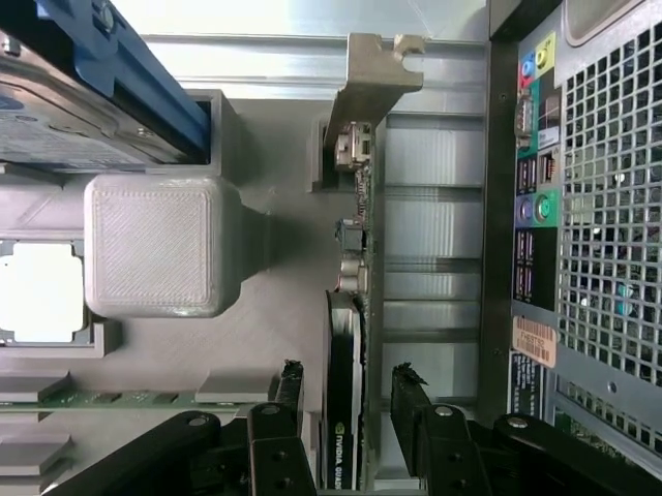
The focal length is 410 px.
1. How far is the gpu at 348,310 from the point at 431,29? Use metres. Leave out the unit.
0.169
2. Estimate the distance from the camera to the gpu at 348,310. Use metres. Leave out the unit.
0.151
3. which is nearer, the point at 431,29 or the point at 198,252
point at 198,252
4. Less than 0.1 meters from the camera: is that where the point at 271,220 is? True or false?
false
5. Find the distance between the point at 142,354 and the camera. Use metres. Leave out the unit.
0.220
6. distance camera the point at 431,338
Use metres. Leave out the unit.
0.231
